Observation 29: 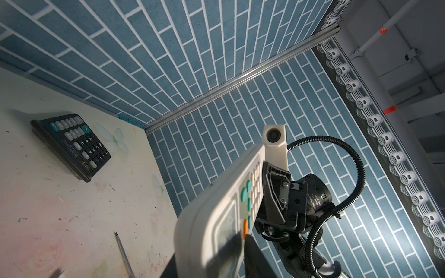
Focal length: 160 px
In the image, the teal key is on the left.
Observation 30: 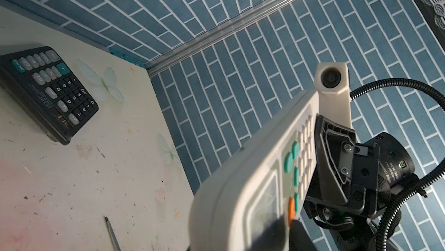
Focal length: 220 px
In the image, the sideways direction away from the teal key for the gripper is right.
